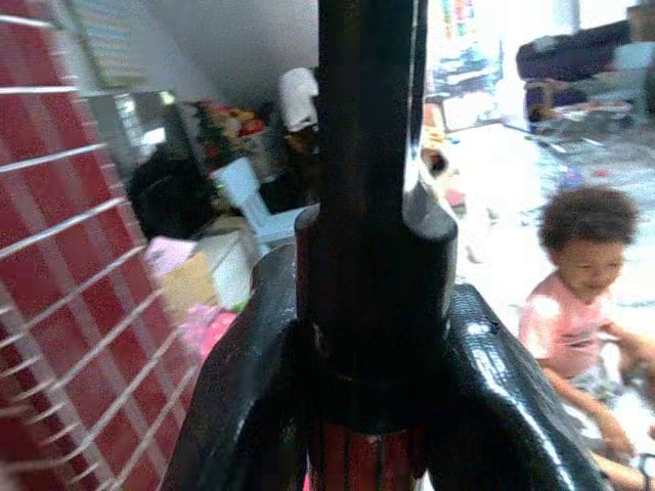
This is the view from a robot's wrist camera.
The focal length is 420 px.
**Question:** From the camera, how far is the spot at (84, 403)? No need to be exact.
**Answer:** Along the camera's viewing axis, the spot at (84, 403) is 32cm out.

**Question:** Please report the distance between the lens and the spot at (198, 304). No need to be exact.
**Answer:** The image puts the spot at (198, 304) at a depth of 83cm.

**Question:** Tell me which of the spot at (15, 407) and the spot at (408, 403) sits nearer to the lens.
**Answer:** Comparing the spot at (15, 407) with the spot at (408, 403), the nearer to the camera is the spot at (408, 403).

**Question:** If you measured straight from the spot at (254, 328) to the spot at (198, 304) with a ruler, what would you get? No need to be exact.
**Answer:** The distance separating the spot at (254, 328) and the spot at (198, 304) is roughly 81cm.

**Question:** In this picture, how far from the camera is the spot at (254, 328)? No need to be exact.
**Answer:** From the viewpoint of this photo, the spot at (254, 328) is 6cm away.

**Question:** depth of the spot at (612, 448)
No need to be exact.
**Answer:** Seen from the camera, the spot at (612, 448) lies at a depth of 89cm.

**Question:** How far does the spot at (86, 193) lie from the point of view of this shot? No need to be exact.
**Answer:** In this image, the depth of the spot at (86, 193) is roughly 36cm.

